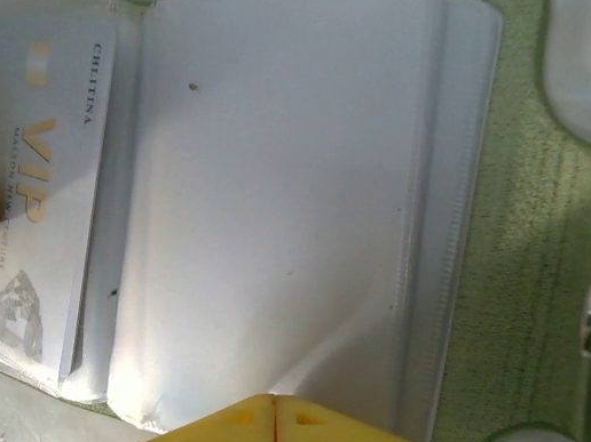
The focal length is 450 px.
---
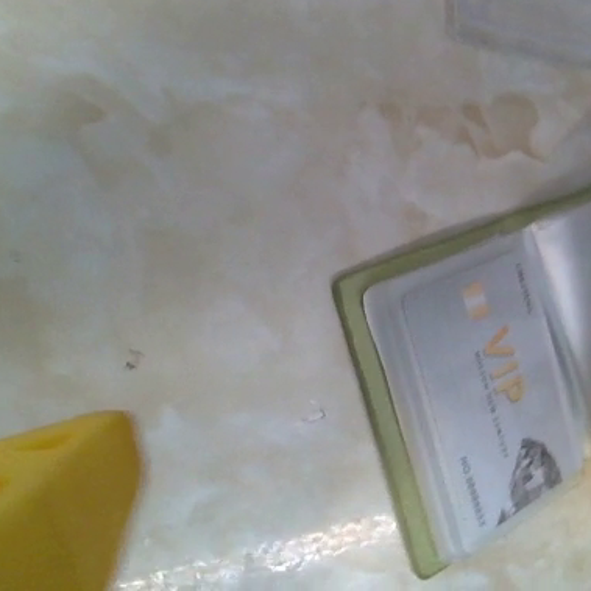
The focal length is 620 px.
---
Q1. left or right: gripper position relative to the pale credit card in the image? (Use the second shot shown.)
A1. left

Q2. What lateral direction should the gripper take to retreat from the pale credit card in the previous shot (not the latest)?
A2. right

